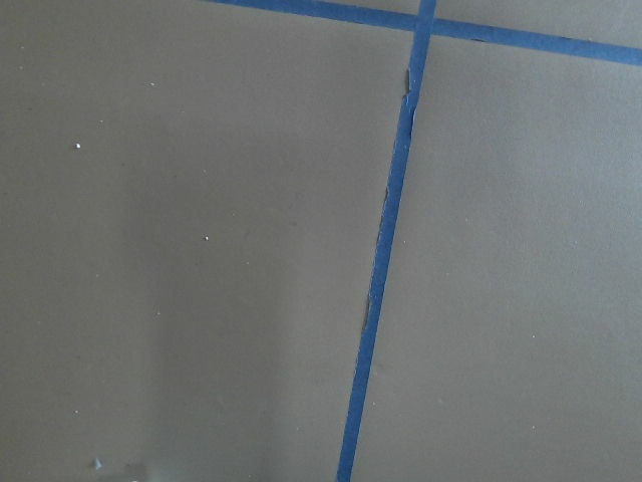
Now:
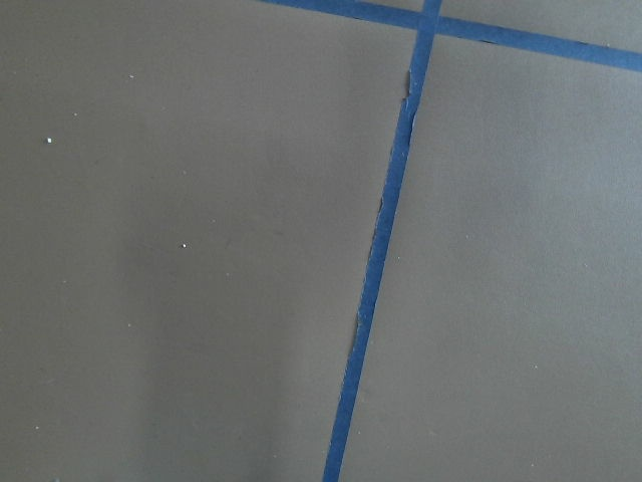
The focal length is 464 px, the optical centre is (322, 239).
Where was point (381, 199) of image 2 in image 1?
[387, 188]
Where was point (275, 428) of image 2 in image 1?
[296, 402]
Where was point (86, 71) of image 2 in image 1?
[110, 81]
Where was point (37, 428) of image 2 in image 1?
[77, 412]
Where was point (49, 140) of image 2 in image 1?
[78, 145]
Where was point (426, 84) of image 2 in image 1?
[424, 81]
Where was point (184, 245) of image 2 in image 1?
[206, 238]
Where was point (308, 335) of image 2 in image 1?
[324, 316]
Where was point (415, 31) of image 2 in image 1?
[412, 33]
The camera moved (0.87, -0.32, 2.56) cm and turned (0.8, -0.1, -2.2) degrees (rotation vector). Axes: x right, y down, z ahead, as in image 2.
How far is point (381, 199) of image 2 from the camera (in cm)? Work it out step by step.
Match in image 1: (387, 188)
Lens distortion: small
Corrected for the turn = (387, 188) rotated by (-0.8, 0.1, 2.2) degrees = (390, 197)
Disparity in x = 390 - 381 = 9 px, too small to triangulate
Depth: about 28.3 cm
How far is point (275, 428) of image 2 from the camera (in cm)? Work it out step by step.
Match in image 1: (296, 402)
Lens distortion: small
Corrected for the turn = (296, 402) rotated by (-0.8, 0.1, 2.2) degrees = (290, 408)
Disparity in y = 408 - 428 = -20 px
Pixels from centre = 408 - 239 = 169 px
Depth = (focal length * move down - pixels from centre * move ahead) / disparity = (464 * (-0.32) - 169 * 2.56) / (-20) = (-148.48 - 432.64) / (-20) = -581.12 / (-20) = 29.1 cm
